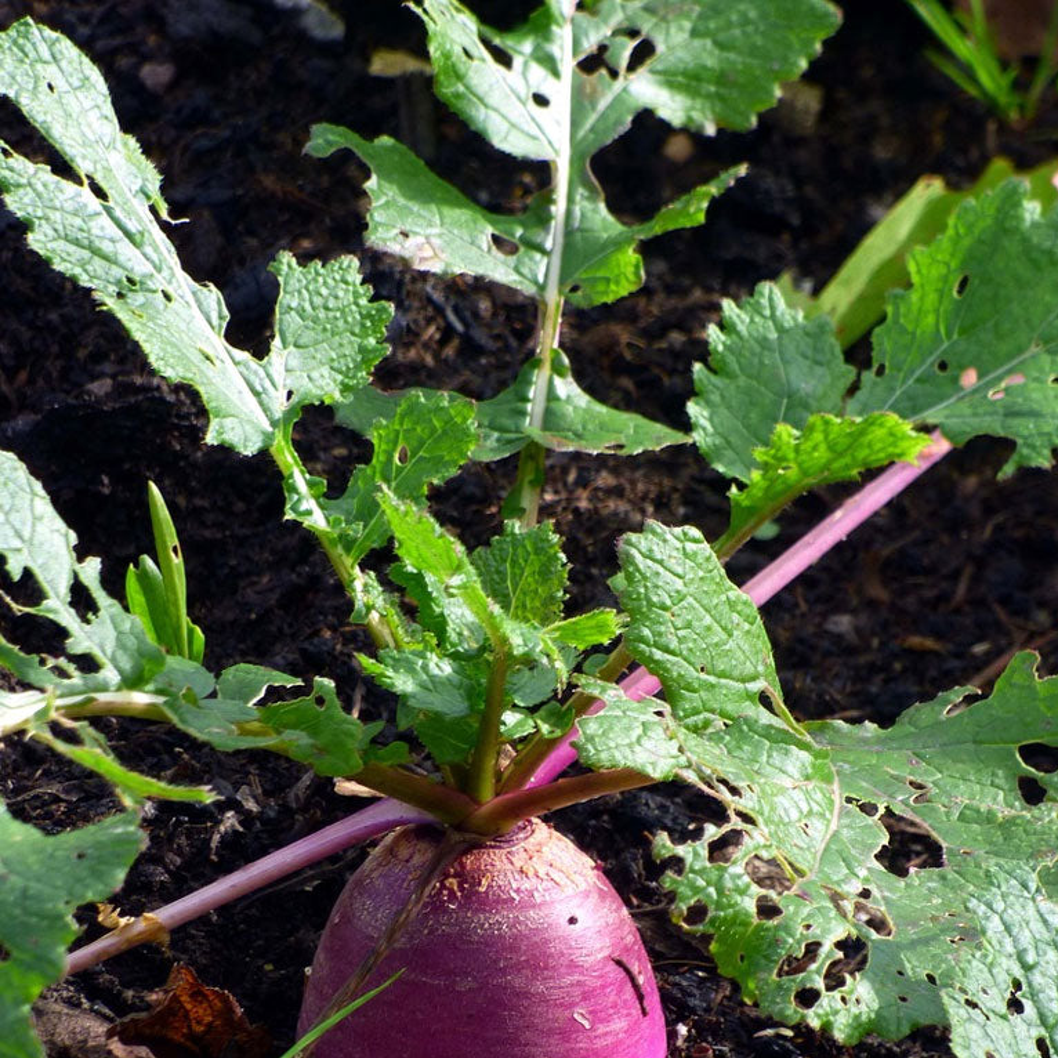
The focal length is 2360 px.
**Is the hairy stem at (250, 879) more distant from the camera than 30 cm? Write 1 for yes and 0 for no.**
1

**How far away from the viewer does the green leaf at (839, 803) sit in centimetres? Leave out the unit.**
50.8

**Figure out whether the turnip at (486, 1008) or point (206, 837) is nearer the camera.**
turnip at (486, 1008)

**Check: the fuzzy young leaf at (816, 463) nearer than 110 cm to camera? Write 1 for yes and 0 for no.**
1

